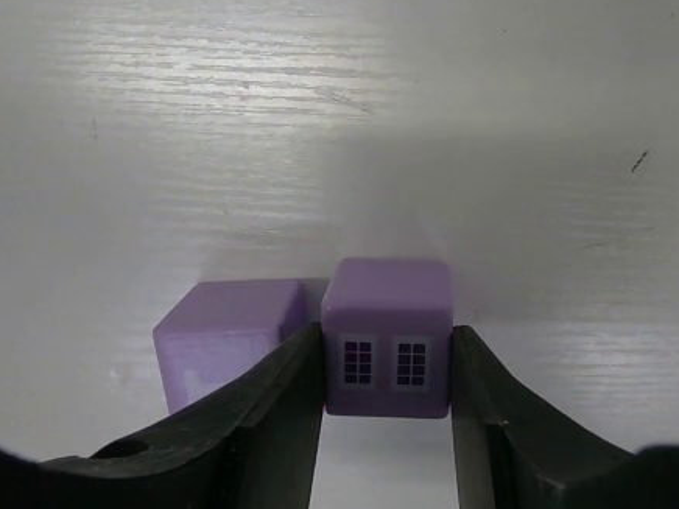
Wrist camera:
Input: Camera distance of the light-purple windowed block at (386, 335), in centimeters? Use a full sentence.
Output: The depth of the light-purple windowed block at (386, 335) is 14 cm.
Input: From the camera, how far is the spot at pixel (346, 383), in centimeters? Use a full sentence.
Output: Relative to the camera, the spot at pixel (346, 383) sits at a depth of 14 cm.
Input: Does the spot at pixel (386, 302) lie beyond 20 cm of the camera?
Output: No
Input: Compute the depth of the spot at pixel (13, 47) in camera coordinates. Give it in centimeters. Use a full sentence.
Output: The spot at pixel (13, 47) appears at a camera distance of 16 cm.
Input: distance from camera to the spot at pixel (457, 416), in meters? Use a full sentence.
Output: Measured from the camera, the spot at pixel (457, 416) is 0.13 m away.
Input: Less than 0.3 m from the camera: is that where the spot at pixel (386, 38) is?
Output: Yes
